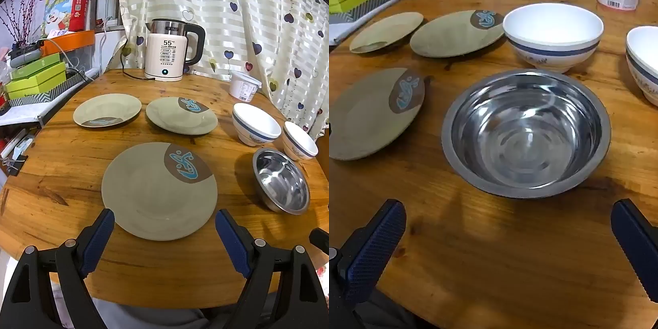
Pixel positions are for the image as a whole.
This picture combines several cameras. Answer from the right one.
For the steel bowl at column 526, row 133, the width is 5.1 inches.
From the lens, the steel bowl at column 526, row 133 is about 8.7 inches away.
